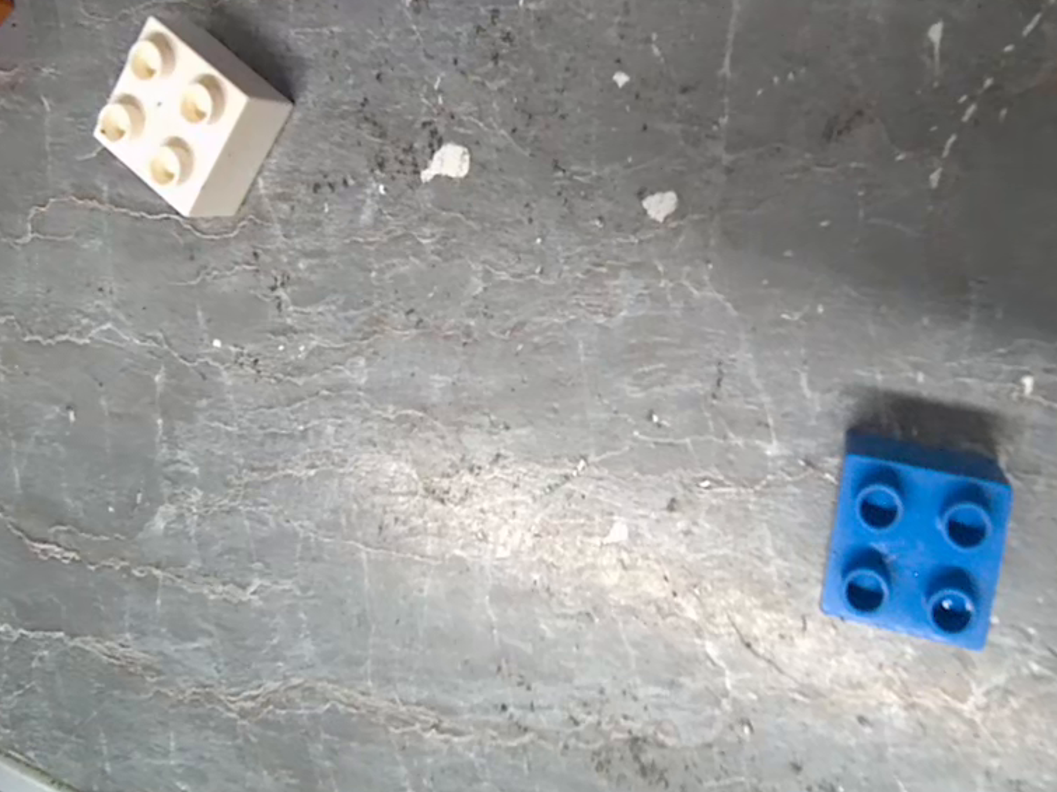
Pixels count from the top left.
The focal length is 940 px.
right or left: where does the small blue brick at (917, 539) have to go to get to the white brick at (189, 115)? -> left
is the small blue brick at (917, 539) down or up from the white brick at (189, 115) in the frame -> down
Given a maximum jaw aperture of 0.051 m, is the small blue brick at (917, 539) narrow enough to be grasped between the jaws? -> yes
